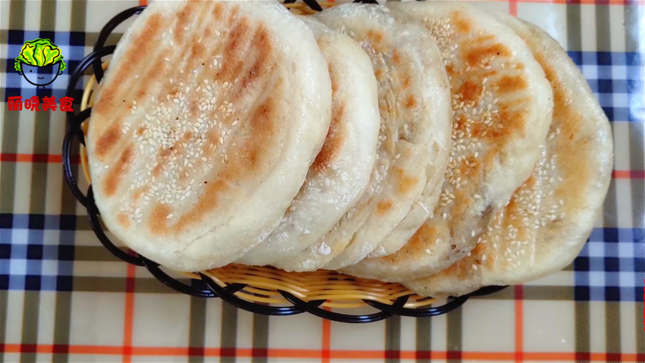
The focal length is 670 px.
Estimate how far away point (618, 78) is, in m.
0.437
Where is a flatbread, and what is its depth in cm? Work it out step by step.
Location: (547, 191)
Edges: (503, 284), (584, 80)
Size in pixels = sqrt((584 - 503)^2 + (284 - 80)^2) = 219 px
True size ≈ 12.0 cm
Depth = focal length * true size / size in pixels = 670 * 12.0 / 219 = 36.7 cm
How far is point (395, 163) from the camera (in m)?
0.347
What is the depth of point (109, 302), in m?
0.430
